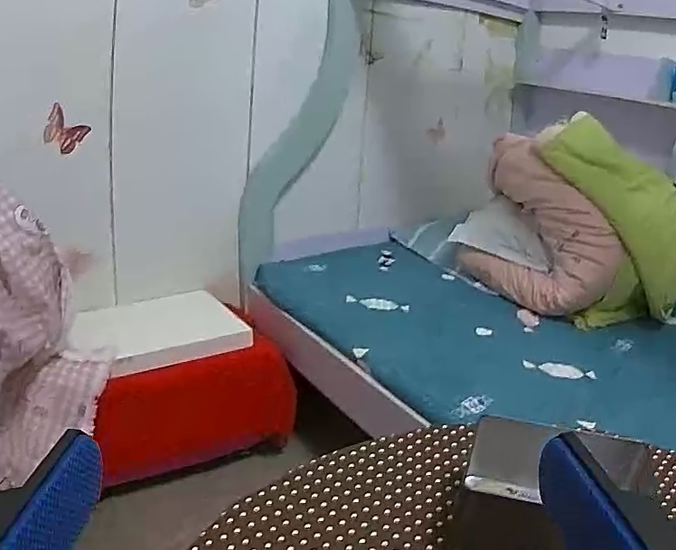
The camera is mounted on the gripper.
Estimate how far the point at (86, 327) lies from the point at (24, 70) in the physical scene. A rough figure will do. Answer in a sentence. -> A straight line from the point at (24, 70) to the point at (86, 327) would be 67 cm long.
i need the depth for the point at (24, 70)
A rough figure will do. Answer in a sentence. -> Along the camera's viewing axis, the point at (24, 70) is 113 cm out.
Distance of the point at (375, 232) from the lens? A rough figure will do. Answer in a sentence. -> Along the camera's viewing axis, the point at (375, 232) is 189 cm out.
